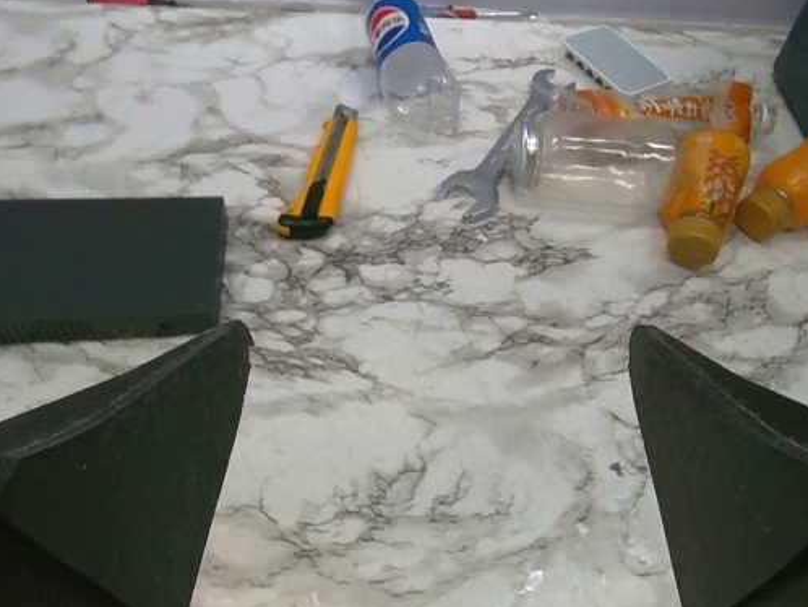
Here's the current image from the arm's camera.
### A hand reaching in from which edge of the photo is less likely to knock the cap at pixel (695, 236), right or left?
Left.

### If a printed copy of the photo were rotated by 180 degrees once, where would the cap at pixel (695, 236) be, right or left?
Left.

